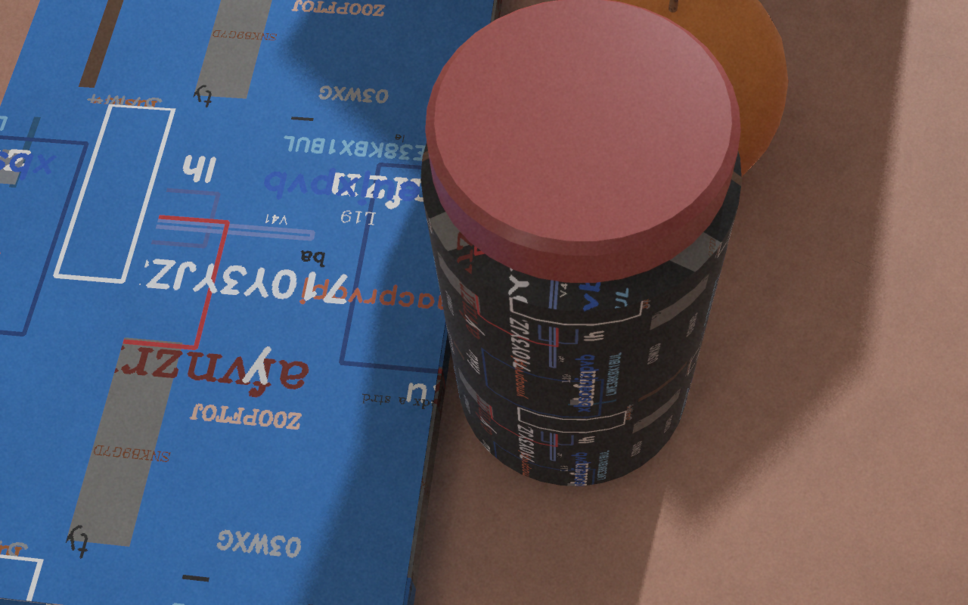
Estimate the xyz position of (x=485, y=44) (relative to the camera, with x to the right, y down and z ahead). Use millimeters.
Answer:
(0, -54, 244)

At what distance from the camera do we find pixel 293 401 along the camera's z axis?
344mm

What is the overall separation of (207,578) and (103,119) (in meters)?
0.17

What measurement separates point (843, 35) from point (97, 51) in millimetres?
263

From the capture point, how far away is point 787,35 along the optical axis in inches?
16.31

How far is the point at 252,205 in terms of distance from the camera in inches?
14.83

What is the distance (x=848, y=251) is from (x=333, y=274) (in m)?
0.16

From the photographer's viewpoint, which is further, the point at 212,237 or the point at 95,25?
the point at 95,25

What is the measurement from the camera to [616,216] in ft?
0.73

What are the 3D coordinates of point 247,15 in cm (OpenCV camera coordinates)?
(-8.4, -10.2, 41.3)

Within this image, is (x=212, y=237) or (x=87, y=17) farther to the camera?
(x=87, y=17)

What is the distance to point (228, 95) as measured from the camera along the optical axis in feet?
1.30

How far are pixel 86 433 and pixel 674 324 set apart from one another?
18.4 cm

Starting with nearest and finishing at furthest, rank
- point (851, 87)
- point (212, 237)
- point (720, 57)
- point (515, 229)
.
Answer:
1. point (515, 229)
2. point (720, 57)
3. point (212, 237)
4. point (851, 87)

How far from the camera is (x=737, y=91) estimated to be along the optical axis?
1.089 ft

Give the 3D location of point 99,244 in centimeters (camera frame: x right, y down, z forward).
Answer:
(-12.3, -1.8, 37.3)

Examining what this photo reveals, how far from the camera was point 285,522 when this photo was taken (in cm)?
32.8

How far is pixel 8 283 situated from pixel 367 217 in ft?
0.38

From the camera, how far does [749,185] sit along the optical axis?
1.268 ft

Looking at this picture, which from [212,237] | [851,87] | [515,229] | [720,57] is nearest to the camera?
[515,229]

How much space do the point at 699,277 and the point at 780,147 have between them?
16.4 cm

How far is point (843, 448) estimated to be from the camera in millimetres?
344
